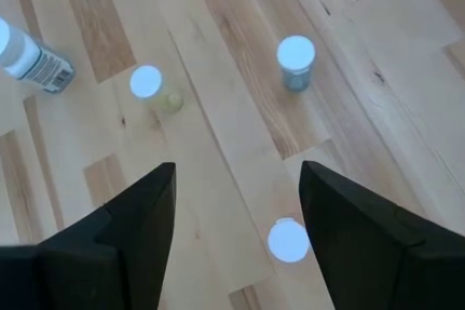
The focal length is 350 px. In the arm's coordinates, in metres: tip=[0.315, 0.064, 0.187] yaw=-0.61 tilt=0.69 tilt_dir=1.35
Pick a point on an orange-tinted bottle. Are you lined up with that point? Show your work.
Orange-tinted bottle: at (289, 241)
Where the gripper would land if it went straight down: (290, 200)
Error right in the image ≈ 0.002 m
Error up in the image ≈ -0.028 m
Image right, in the arm's axes = (cos(yaw), sin(yaw)) = (cos(-0.61), sin(-0.61)) = (0.820, -0.573)
Image up, in the arm's axes = (-sin(yaw), cos(yaw)) = (0.573, 0.820)
Move = error right × image right + error up × image up = 0.002 × (0.820, -0.573) + (-0.028) × (0.573, 0.820) = (-0.014, -0.024) m
Goal = tip + move = (0.315, 0.064) + (-0.014, -0.024) = (0.301, 0.040) m
Length of the move = √((-0.014)² + (-0.024)²) = 0.028 m
Lined up (within 0.02 m)? 0.028 ≥ 0.02, so no
